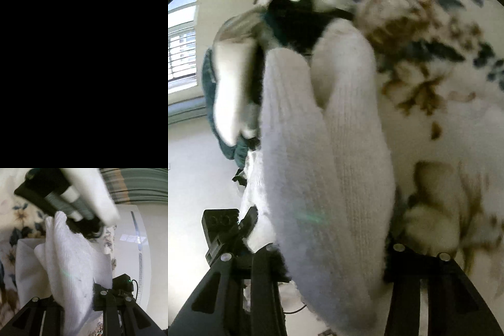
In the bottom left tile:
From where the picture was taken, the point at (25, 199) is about four inches away.
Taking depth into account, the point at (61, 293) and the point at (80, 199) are six inches apart.
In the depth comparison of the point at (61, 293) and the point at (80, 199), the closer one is the point at (61, 293).
